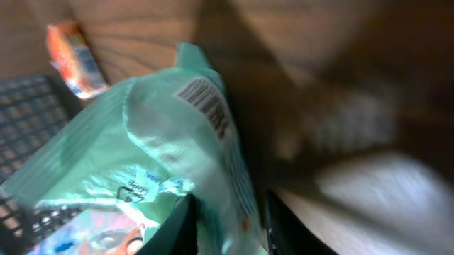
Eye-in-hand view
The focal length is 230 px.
If this photo were printed on thin paper and viewed through the back against a light, would the barcode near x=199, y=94 appear to the left or right of the orange-red pack near x=73, y=60?
Left
Sweeping across the picture rightward, which of the barcode or the orange-red pack near x=73, y=60 gets touched first?
The orange-red pack
Would it be accurate to say the barcode is farther from the camera than the orange-red pack near x=73, y=60?
No
If pixel size alone were used to judge real size, would that method overestimate or underestimate the barcode relative to the orange-red pack near x=73, y=60?
Overestimate
